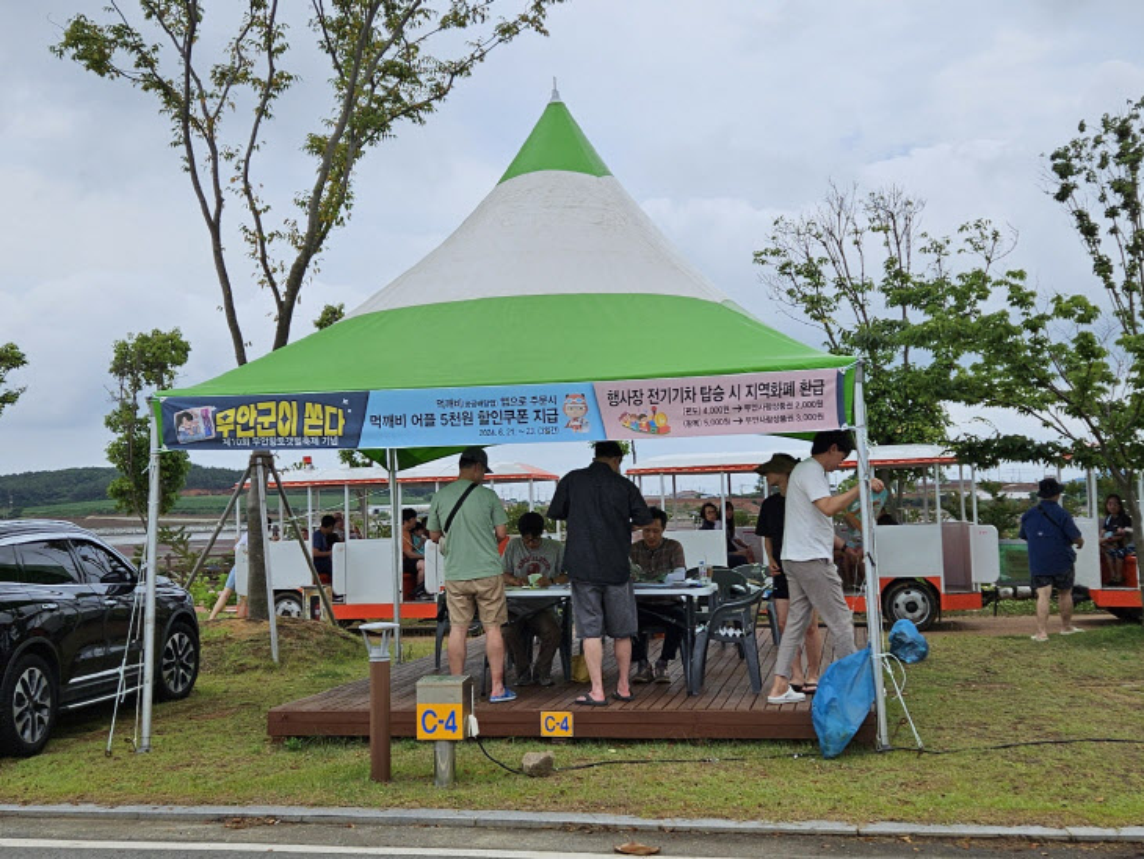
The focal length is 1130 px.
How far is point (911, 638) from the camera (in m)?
7.469
